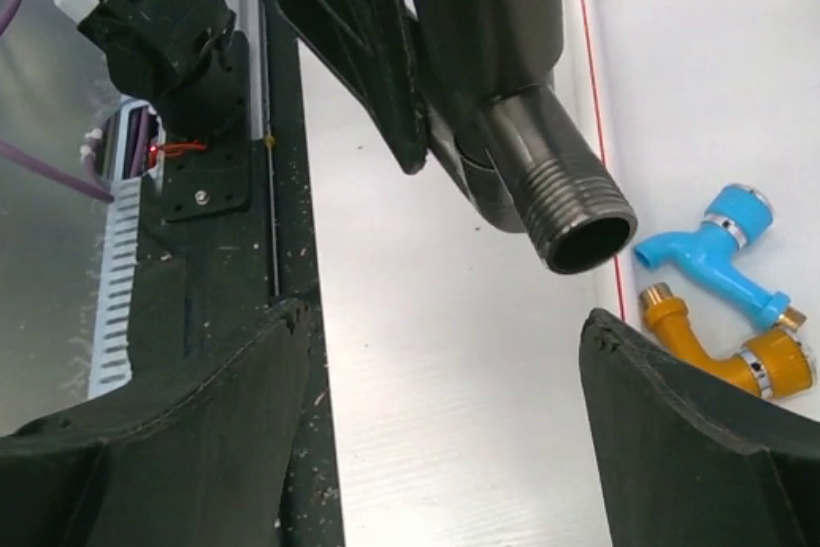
Is the blue faucet left or right of the gripper, and by how much? Give it in mm. -> For the blue faucet: 186mm to the right.
find the forward offset of the blue faucet from the fingertips along the tool axis
Give it in mm. -> The blue faucet is 188mm ahead.
